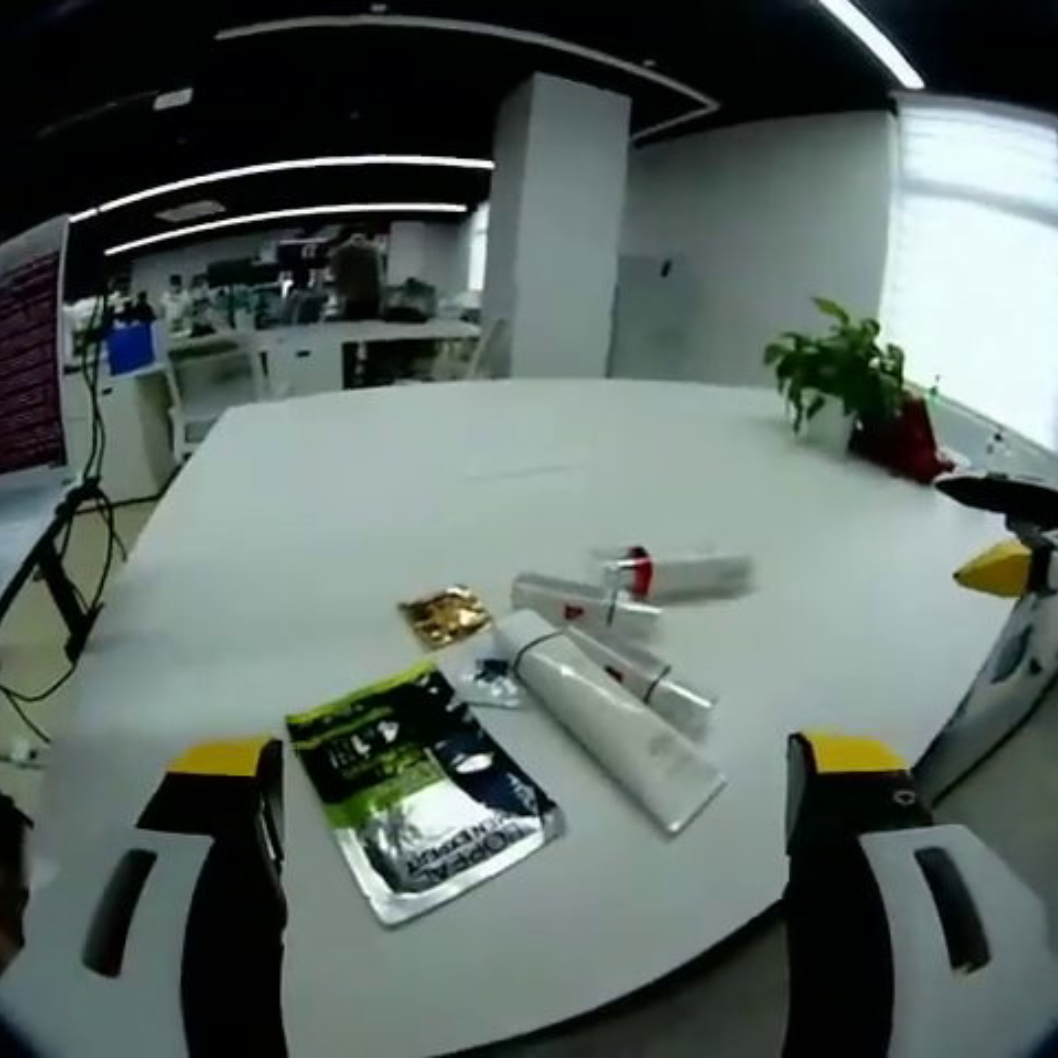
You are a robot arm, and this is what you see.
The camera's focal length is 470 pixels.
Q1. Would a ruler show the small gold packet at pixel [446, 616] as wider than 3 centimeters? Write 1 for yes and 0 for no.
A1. 1

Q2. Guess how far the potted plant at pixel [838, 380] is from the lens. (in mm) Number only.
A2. 842

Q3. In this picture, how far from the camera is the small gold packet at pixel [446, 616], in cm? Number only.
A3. 37.9

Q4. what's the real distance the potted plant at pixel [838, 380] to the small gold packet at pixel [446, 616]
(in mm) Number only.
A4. 961

